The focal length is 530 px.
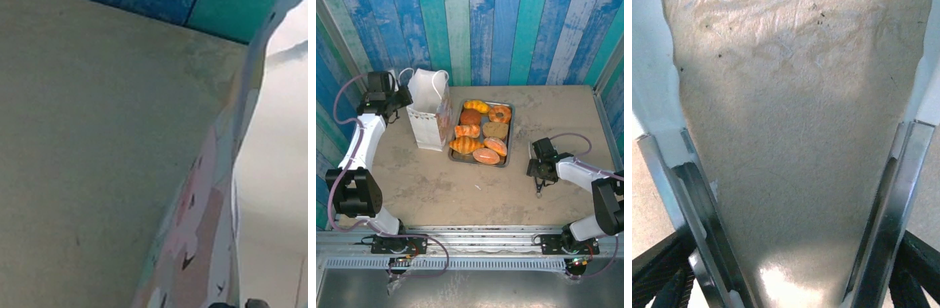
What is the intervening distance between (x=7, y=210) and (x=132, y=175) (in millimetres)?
86

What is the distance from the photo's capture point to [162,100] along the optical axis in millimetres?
414

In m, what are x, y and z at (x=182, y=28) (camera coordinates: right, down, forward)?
(0.025, -0.106, 0.448)

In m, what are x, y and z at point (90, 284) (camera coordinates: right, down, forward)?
(-0.039, 0.083, 0.345)

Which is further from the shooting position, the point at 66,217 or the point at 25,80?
the point at 25,80

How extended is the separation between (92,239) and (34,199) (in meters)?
0.046

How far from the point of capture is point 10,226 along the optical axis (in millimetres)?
350

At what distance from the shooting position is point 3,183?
14.17 inches

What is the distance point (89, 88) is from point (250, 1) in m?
0.156

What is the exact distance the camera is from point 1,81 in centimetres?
39.1

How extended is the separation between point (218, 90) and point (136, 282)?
0.559 feet

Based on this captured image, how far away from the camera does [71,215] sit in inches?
14.21

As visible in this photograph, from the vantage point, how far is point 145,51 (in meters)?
0.429

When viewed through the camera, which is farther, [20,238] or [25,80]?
[25,80]

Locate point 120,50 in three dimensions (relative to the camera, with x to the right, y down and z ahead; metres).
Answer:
(-0.026, -0.082, 0.424)

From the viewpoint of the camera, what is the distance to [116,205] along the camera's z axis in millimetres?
371

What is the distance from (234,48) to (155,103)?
9.6 cm

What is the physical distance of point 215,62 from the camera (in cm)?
44.2

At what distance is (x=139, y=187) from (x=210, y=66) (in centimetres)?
12.7

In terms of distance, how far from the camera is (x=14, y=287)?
335mm
